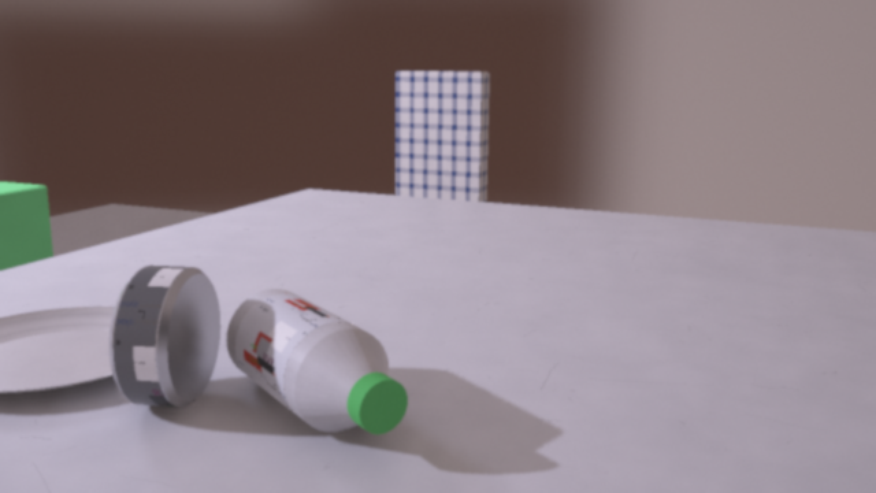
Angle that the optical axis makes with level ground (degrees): 13°
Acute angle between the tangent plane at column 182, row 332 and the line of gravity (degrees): 0°
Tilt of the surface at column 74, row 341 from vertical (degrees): 90°
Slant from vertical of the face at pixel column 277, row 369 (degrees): 11°
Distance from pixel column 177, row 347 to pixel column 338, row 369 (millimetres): 103 mm
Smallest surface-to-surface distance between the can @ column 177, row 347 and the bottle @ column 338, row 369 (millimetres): 8 mm
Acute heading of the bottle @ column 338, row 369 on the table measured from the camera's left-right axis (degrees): 54°
